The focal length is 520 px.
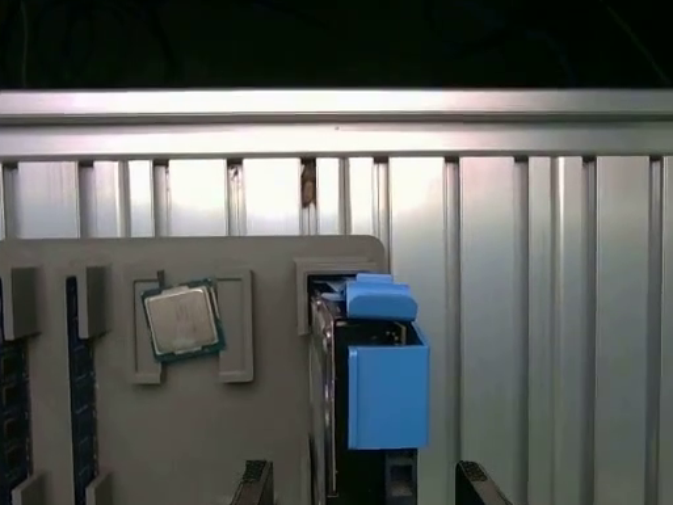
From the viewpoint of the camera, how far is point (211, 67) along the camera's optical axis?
1035 millimetres

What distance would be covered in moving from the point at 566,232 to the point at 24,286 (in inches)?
11.43

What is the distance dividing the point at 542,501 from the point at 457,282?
0.138 metres

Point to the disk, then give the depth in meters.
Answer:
[386, 382], 0.127 meters

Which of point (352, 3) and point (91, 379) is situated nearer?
point (91, 379)

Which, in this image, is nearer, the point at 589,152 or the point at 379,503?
the point at 379,503

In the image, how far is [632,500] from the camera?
29.6cm

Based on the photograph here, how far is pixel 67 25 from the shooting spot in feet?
3.379

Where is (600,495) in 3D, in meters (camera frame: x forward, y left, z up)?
(0.295, -0.155, -0.142)

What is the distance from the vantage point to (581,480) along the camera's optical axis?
0.965 feet

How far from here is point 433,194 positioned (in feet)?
0.953

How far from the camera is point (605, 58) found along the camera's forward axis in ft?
3.528

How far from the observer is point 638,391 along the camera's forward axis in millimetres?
296

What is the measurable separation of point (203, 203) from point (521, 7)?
1027mm

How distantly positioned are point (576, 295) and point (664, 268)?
0.055 metres

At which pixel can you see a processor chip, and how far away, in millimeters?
(183, 320), 262 millimeters

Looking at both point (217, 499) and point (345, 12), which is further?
point (345, 12)

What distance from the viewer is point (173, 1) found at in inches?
40.94

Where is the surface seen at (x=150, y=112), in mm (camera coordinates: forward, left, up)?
(279, 99, 74)

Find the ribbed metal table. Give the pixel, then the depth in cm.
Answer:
[573,352], 29.4 cm

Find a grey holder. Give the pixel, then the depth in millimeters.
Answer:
(181,444), 275 millimeters
